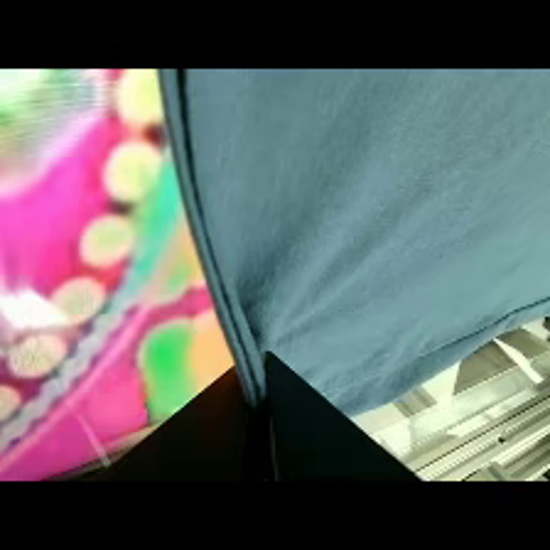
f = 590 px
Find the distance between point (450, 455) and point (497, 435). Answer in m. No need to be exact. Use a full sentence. Measured point to point, point (450, 455) and point (497, 435) are 0.05 metres apart.
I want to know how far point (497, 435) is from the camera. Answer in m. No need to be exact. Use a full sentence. Along the camera's viewing axis, point (497, 435) is 0.44 metres out.
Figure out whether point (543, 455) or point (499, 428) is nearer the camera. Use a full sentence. Between point (499, 428) and point (543, 455), the one more in the foreground is point (499, 428).
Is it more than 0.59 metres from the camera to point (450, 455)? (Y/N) N
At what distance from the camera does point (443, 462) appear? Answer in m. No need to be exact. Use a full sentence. Point (443, 462) lies at roughly 0.41 metres from the camera.
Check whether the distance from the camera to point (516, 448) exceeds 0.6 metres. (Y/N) N
